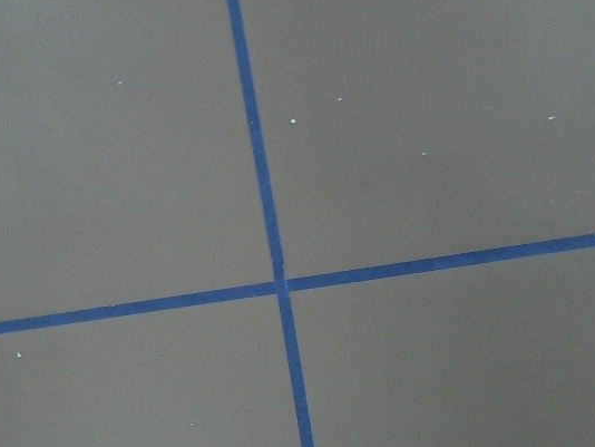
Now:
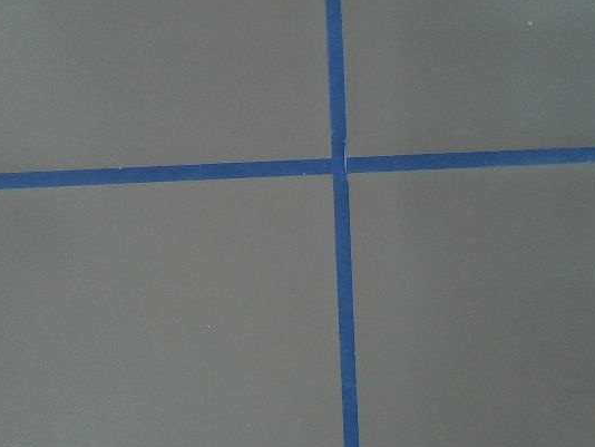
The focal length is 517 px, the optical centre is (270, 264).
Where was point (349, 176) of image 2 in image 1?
[290, 294]
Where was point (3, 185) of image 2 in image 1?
[30, 327]
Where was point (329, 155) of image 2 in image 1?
[272, 279]
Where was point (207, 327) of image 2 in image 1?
[191, 425]
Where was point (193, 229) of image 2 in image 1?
[172, 347]
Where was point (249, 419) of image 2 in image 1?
out of view
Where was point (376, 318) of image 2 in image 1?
[326, 408]
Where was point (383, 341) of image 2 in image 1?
[335, 427]
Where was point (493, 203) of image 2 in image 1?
[413, 304]
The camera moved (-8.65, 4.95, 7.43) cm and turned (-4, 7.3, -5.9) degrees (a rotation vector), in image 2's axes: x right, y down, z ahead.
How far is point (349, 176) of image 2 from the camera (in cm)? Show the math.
Same point in image 1: (290, 294)
Lens distortion: small
Corrected for the turn = (290, 294) rotated by (4, -7.3, 5.9) degrees = (223, 256)
Disparity in x = 223 - 349 = -126 px
Pixels from centre = 223 - 270 = -47 px
Depth = (focal length * move right - pixels from centre * move ahead) / disparity = (517 * (-8.65) - (-47) * 7.43) / (-126) = (-4472.05 - (-349.21)) / (-126) = -4122.84 / (-126) = 32.7 cm
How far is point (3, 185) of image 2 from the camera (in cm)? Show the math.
Same point in image 1: (30, 327)
Lens distortion: small
Corrected for the turn = (30, 327) rotated by (4, -7.3, 5.9) degrees = (-58, 264)
Disparity in y = 264 - 185 = 79 px
Pixels from centre = 264 - 264 = 0 px
Depth = (focal length * move down - pixels from centre * move ahead) / disparity = (517 * 4.95 - 0 * 7.43) / 79 = (2559.15 - 0) / 79 = 2559.15 / 79 = 32.4 cm
